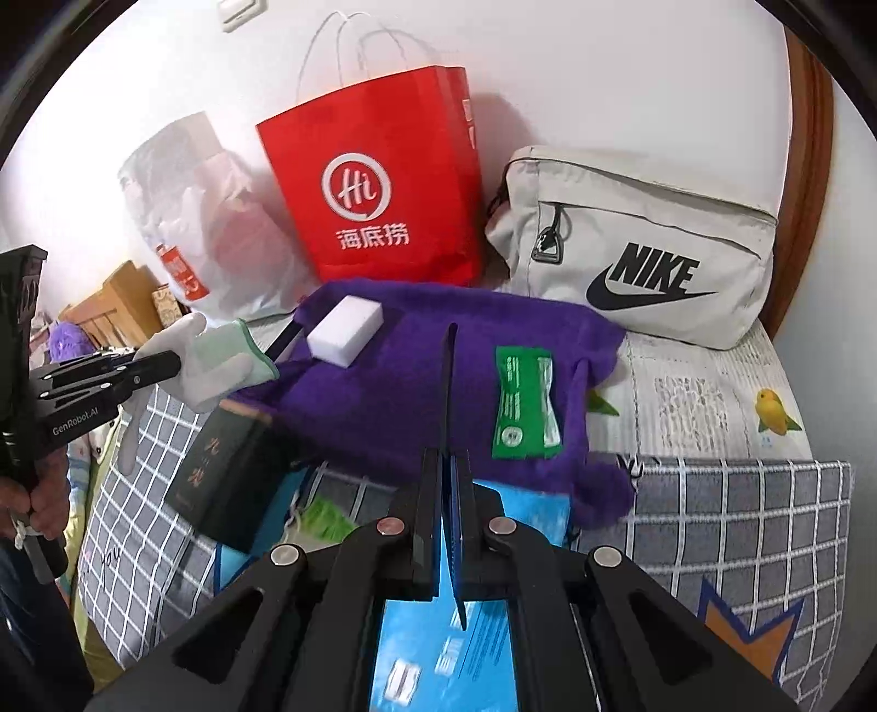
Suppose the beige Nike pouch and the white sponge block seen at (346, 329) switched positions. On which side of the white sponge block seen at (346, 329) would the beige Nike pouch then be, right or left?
Left
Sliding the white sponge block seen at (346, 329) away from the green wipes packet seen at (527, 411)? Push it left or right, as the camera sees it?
Left
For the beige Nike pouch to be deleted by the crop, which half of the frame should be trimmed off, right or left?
Right
